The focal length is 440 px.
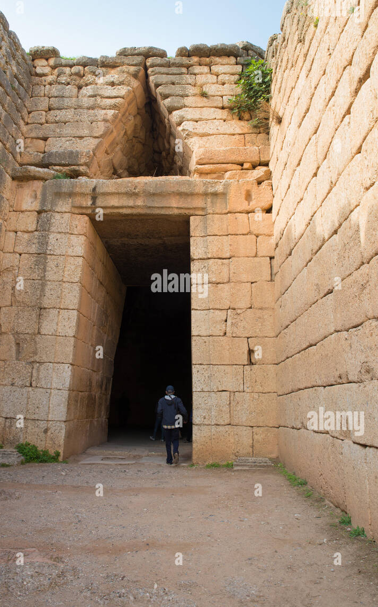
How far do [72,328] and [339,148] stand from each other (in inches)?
199

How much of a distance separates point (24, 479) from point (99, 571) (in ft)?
10.1

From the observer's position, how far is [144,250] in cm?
975

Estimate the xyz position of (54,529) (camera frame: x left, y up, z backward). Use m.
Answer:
(1.19, -2.01, -3.84)

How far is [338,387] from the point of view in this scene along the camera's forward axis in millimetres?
4125

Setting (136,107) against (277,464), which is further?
(136,107)

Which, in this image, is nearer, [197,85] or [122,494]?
[122,494]

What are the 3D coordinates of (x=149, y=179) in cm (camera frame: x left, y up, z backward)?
(74, 227, -807)

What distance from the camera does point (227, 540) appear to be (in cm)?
369

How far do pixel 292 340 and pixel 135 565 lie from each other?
3699 mm

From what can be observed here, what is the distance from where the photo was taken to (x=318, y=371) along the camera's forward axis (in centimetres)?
478

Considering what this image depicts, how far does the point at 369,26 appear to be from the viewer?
11.5 ft

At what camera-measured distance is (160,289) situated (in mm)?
14364

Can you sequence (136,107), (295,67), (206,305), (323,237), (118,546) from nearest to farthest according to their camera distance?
(118,546)
(323,237)
(295,67)
(206,305)
(136,107)

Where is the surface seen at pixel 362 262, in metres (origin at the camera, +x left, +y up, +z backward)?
(-1.40, 0.33, -3.57)

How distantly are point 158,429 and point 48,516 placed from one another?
352 inches

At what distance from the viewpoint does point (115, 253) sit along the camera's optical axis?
989 centimetres

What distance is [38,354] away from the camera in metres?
7.30

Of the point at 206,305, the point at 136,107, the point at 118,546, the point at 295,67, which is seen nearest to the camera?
the point at 118,546

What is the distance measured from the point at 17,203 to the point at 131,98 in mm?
3128

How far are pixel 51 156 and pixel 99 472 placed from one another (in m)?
5.76

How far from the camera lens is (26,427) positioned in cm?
700

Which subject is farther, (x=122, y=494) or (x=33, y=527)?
(x=122, y=494)
